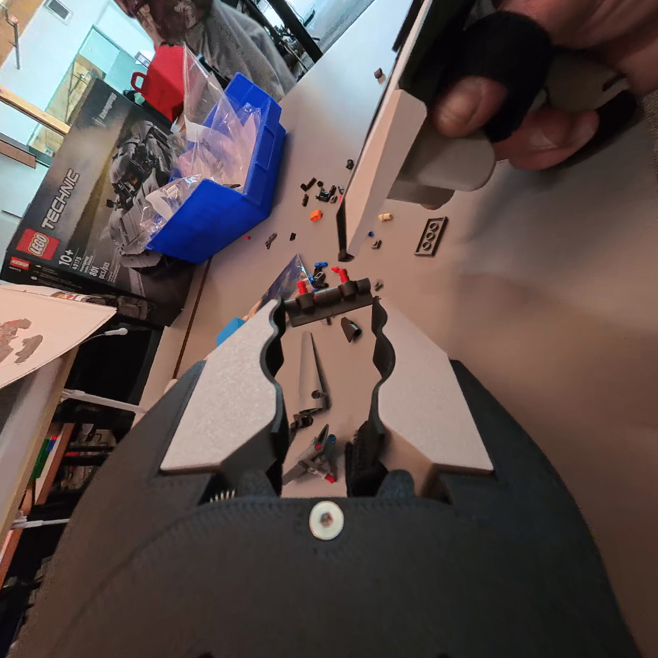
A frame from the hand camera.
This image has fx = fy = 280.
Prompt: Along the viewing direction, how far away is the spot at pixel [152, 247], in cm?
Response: 53.3 centimetres, roughly.

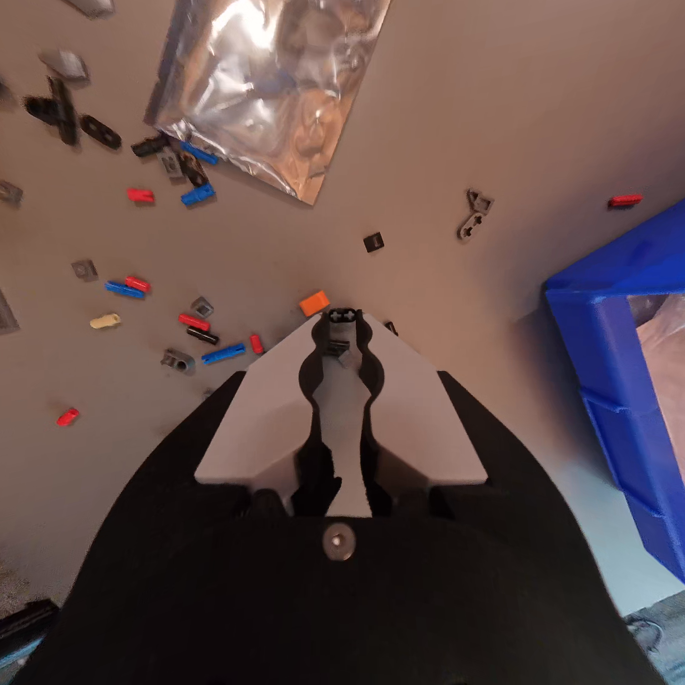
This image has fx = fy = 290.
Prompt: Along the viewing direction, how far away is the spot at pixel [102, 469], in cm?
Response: 17.7 centimetres, roughly.

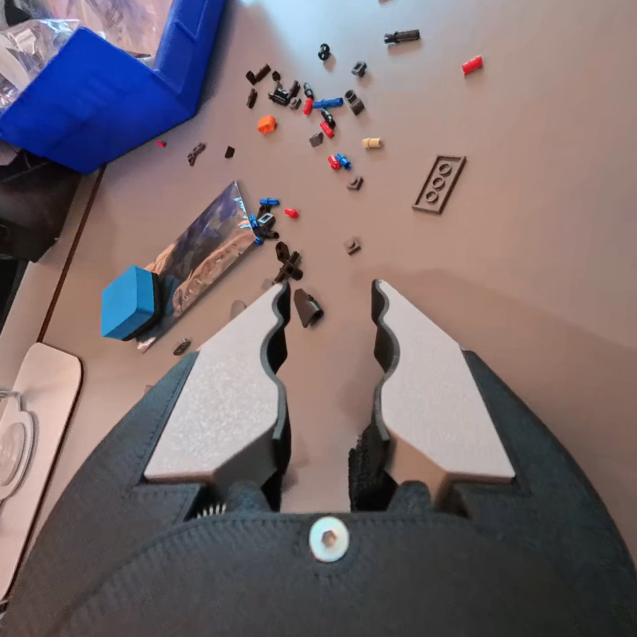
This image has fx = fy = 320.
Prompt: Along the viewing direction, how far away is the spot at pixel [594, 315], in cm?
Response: 11.6 centimetres, roughly.

